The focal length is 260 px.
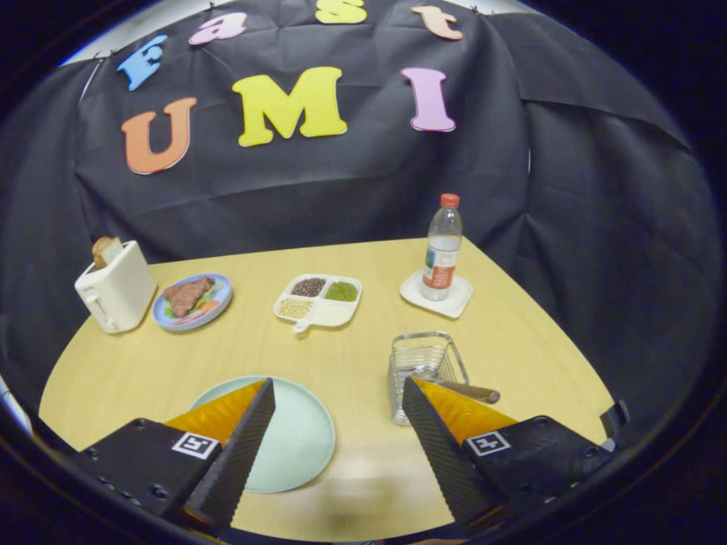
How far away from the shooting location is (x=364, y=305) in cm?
50.2

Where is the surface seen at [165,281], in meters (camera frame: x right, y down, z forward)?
(-0.544, 0.027, 0.552)

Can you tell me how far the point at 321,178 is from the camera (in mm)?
760

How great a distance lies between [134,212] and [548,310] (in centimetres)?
162.5

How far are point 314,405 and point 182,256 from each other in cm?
81.5

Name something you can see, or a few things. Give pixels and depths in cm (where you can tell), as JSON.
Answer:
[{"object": "white divided dish", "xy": [319, 302], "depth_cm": 48.4}, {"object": "clear bottle", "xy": [443, 247]}, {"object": "white coaster", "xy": [455, 304], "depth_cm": 48.7}, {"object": "blue plate", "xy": [220, 295], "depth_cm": 49.5}, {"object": "pale green plate", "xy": [302, 439], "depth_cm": 24.2}, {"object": "wire cutlery holder", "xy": [425, 362]}]

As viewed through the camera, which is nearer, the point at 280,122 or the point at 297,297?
the point at 297,297

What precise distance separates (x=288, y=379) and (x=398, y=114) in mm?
874

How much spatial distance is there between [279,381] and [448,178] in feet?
2.87

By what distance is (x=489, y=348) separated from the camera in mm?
384

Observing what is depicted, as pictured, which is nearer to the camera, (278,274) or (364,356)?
(364,356)

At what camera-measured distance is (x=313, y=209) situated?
80.8cm

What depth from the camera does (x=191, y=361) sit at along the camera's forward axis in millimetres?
340

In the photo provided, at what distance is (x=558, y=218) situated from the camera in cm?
69.4

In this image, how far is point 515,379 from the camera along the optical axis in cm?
31.5

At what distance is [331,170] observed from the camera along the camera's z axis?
75.4 centimetres

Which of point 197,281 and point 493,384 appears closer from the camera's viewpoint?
point 493,384

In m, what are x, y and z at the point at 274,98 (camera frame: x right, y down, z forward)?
(-0.262, -0.627, 0.577)
